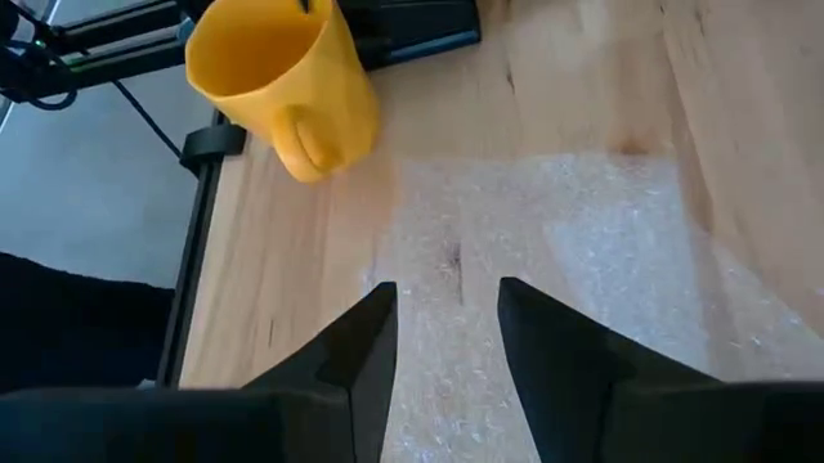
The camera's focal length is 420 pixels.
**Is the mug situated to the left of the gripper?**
Yes.

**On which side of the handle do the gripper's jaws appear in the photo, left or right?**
Right.

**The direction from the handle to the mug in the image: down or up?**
Up.

